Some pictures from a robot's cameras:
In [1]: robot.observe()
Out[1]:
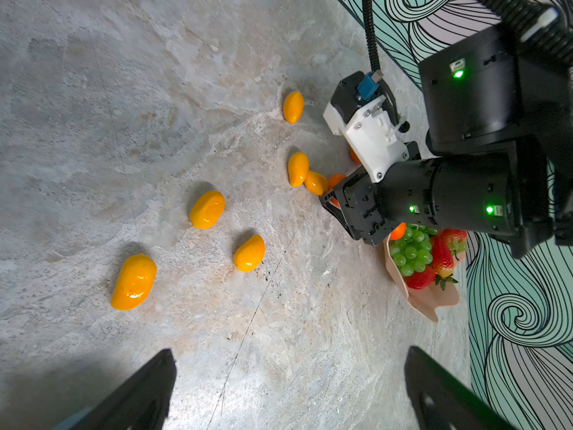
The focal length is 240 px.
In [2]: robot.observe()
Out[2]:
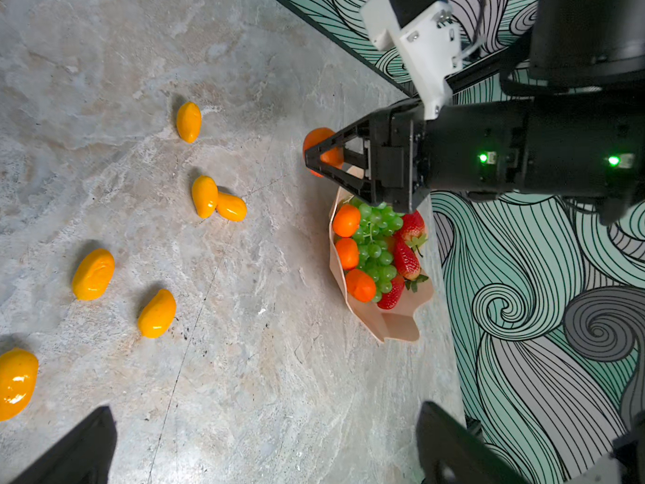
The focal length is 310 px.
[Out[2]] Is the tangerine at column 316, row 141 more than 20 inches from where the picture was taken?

Nope.

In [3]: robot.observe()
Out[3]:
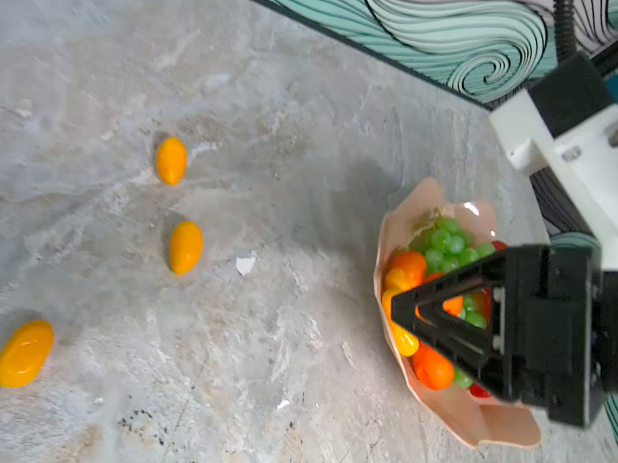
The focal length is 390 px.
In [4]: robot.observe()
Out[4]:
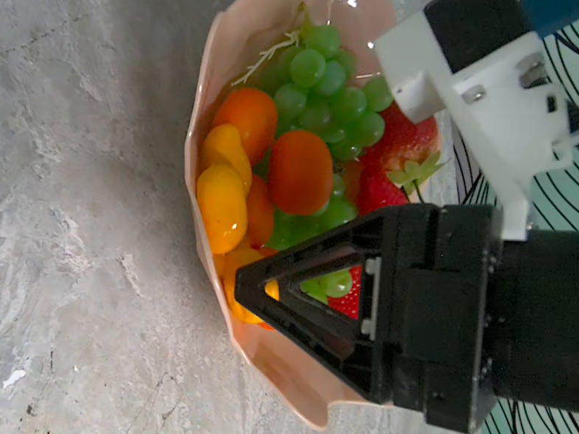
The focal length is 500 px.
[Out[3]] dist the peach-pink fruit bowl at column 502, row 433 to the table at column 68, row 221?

The table at column 68, row 221 lies at a distance from the peach-pink fruit bowl at column 502, row 433 of about 15 inches.

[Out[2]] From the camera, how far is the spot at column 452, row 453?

Measured from the camera, the spot at column 452, row 453 is 3 inches away.

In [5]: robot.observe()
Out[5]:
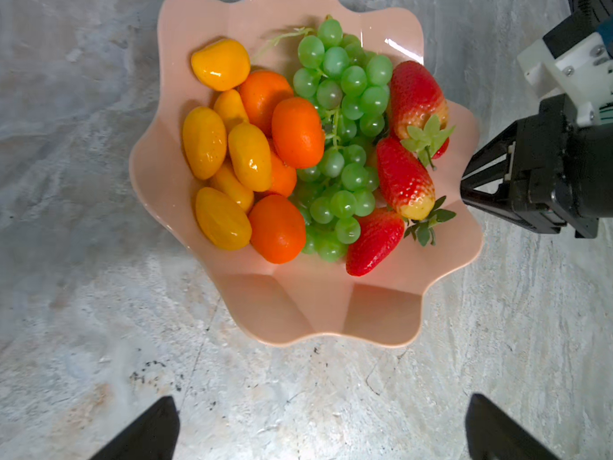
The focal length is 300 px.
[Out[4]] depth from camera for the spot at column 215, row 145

The picture puts the spot at column 215, row 145 at a depth of 10 inches.

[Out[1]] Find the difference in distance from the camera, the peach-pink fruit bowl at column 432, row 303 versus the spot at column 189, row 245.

From the camera, the peach-pink fruit bowl at column 432, row 303 is more distant than the spot at column 189, row 245 by 7 inches.

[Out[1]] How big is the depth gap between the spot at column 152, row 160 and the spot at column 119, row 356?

Compared with the spot at column 119, row 356, the spot at column 152, row 160 is farther from the lens by 1 inch.

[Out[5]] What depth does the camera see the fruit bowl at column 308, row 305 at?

The z-distance from the camera to the fruit bowl at column 308, row 305 is 8 inches.

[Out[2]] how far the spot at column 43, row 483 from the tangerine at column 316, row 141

From the spot at column 43, row 483 to the tangerine at column 316, row 141 it is 11 inches.

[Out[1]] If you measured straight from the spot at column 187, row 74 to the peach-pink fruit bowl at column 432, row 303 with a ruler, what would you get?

The real-world distance between the spot at column 187, row 74 and the peach-pink fruit bowl at column 432, row 303 is approximately 18 inches.

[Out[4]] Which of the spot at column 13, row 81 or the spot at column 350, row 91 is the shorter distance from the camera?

For the spot at column 13, row 81 versus the spot at column 350, row 91, closer to the camera is the spot at column 13, row 81.

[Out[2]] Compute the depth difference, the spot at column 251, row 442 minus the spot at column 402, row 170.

The range offset of the spot at column 251, row 442 beyond the spot at column 402, row 170 is 3 inches.

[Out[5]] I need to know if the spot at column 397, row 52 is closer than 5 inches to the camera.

Nope.

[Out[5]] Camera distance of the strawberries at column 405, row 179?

The picture puts the strawberries at column 405, row 179 at a depth of 8 inches.

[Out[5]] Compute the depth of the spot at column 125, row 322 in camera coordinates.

The z-distance from the camera to the spot at column 125, row 322 is 8 inches.

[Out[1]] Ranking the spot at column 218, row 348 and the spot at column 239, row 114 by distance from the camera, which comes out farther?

Comparing the spot at column 218, row 348 with the spot at column 239, row 114, the object at greater depth is the spot at column 239, row 114.

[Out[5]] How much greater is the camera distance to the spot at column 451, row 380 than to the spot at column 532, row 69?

Along the optical axis, the spot at column 451, row 380 is offset behind the spot at column 532, row 69 by 2 inches.

